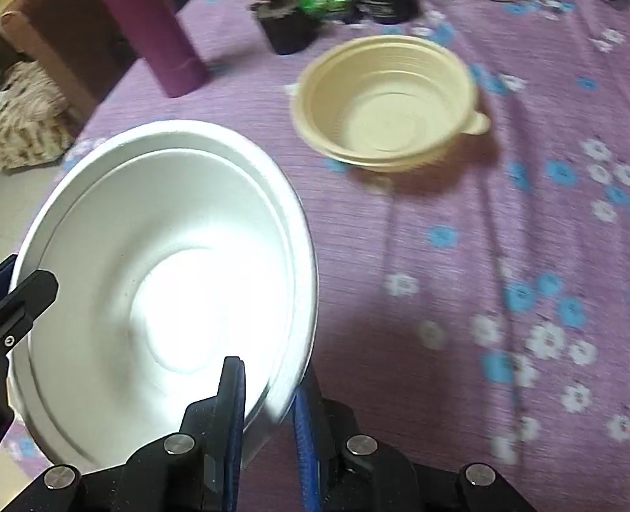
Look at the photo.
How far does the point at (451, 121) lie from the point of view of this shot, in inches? 11.7 in.
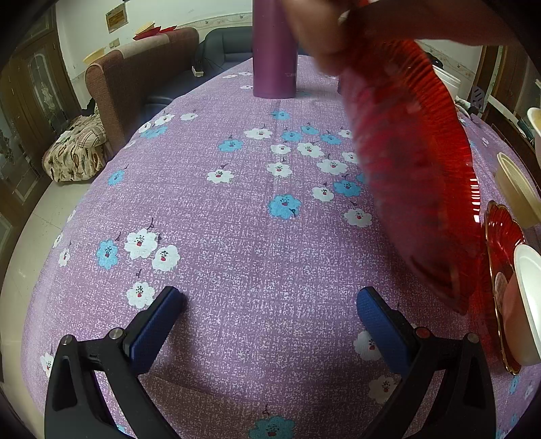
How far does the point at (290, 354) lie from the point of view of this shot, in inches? 3.7 in.
